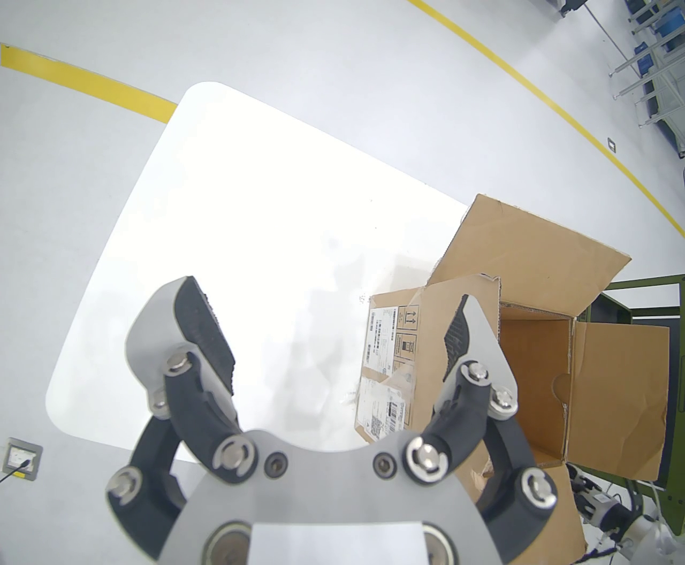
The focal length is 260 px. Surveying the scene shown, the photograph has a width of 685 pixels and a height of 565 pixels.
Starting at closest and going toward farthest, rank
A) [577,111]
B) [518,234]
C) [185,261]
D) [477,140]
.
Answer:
[518,234]
[185,261]
[477,140]
[577,111]

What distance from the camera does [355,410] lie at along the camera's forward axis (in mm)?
438

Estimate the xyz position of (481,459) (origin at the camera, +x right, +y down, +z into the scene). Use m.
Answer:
(0.123, 0.144, 0.202)

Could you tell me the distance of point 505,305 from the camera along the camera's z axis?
36.7 cm

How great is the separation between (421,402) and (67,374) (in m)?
0.463

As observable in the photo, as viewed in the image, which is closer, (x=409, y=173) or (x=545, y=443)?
(x=545, y=443)

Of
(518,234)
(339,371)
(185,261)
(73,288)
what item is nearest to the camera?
(518,234)

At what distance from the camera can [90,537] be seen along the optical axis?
28.59 inches

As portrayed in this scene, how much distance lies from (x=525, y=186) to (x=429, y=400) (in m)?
1.927

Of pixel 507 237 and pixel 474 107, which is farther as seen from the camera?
pixel 474 107

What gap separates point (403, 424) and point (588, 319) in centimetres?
108.7

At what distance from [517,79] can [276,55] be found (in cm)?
177.6

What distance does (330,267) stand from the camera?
17.94 inches

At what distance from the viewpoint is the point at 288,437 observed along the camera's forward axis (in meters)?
0.400

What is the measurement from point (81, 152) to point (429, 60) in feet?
5.988

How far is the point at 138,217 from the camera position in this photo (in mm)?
370

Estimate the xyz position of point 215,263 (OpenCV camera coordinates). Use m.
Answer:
(-0.185, -0.035, 0.397)

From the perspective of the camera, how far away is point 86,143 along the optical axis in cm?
86.2

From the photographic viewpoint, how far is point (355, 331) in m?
0.456

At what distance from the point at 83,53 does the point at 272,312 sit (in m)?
1.397

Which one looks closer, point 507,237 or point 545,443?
point 507,237

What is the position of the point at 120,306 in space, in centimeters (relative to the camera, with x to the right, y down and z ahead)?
(-30.4, 2.9, 35.1)

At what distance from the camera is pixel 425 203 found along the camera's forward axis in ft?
1.771
